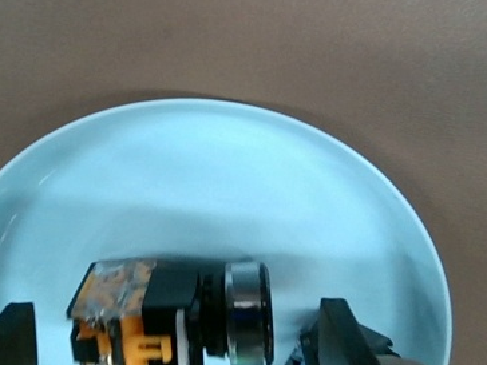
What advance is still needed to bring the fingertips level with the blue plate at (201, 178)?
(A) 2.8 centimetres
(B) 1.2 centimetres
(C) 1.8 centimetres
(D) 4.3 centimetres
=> A
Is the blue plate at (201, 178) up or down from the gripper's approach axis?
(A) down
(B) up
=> B
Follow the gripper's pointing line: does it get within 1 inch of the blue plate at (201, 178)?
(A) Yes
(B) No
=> B
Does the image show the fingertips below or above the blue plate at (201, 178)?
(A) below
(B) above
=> A
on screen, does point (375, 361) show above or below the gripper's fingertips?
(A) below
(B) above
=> A
